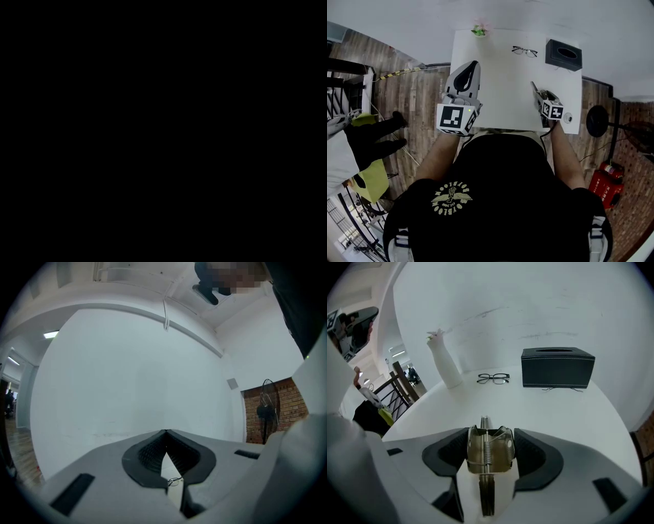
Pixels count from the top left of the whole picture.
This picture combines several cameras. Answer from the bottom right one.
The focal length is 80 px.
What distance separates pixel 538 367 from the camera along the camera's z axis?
190 mm

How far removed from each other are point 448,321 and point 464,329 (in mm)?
128

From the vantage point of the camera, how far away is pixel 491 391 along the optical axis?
276mm

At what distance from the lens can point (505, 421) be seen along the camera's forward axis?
0.575 ft

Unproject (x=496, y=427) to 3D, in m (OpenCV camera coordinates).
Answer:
(0.012, 0.072, 0.169)

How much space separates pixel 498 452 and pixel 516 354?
0.389 meters

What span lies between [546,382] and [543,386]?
0.051 feet

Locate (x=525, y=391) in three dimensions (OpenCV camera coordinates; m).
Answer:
(0.101, -0.004, 0.230)

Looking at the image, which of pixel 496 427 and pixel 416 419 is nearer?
pixel 496 427

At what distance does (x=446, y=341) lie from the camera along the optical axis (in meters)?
0.446

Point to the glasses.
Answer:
(493, 378)

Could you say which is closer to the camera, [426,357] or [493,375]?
[493,375]

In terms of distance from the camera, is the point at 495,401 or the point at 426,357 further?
the point at 426,357

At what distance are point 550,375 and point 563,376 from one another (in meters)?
0.037

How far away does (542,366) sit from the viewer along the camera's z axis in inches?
7.24

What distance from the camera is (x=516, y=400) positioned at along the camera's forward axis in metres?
0.214

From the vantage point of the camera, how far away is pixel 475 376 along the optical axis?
0.416 meters

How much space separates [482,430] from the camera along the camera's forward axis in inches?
3.81
